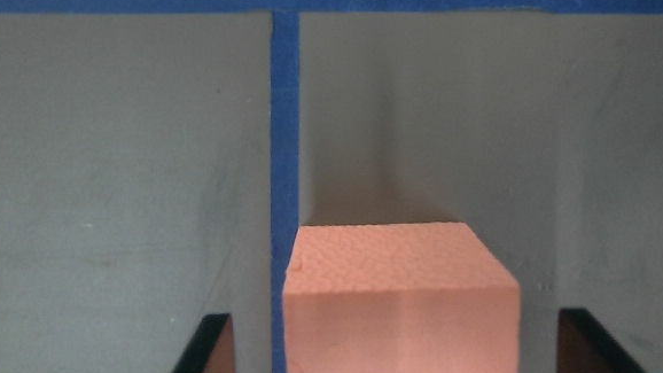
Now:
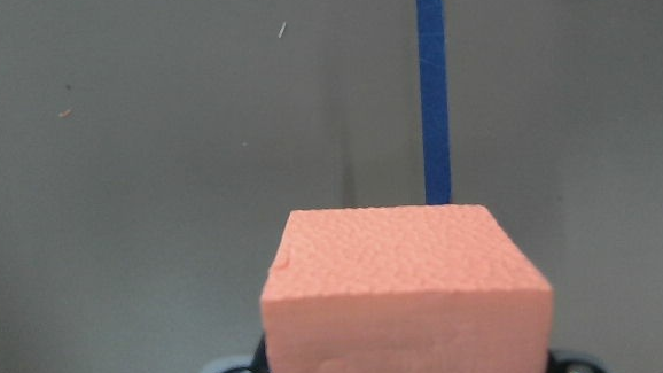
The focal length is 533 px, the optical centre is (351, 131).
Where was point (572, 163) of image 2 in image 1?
out of view
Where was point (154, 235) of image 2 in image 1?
out of view
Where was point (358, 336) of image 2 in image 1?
moved
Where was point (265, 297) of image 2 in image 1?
moved
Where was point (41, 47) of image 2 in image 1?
out of view
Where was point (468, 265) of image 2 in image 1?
moved
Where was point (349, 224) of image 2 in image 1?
moved
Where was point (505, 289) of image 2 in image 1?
moved
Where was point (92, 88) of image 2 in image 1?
out of view
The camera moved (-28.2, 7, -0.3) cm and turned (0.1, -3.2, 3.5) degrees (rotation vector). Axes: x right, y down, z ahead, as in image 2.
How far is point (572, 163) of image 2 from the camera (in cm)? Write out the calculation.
In image 1: out of view, so can't triangulate
Estimated depth ≈ 20.2 cm
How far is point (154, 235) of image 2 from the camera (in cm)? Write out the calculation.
In image 1: out of view, so can't triangulate
Estimated depth ≈ 20.8 cm
